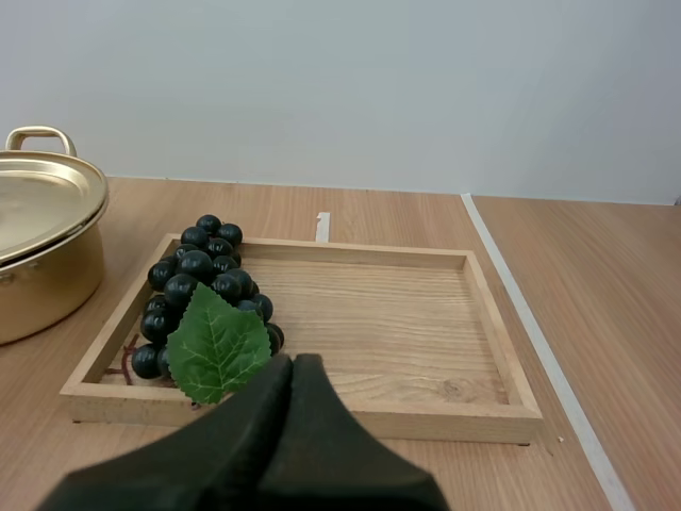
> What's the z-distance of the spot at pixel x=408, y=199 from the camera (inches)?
It's 18.6 in away.
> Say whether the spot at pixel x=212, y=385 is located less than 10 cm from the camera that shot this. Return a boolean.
False
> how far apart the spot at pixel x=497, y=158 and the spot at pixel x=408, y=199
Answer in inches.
approx 4.3 in
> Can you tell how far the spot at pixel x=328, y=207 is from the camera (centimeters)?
Somewhere near 45.0 cm.
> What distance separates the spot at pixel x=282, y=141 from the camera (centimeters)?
Approximately 45.5 cm.
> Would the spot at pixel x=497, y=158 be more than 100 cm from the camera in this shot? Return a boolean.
False
